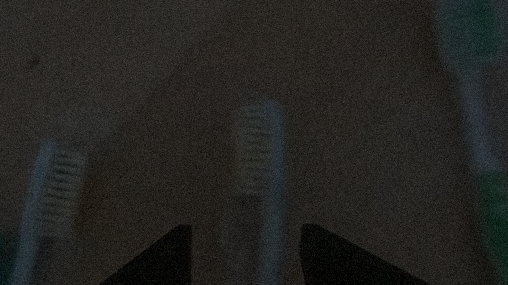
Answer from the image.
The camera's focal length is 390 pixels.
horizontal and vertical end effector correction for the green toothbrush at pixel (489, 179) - right 3 in / up 0 in
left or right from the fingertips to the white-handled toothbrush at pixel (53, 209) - left
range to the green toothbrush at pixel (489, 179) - 5 in
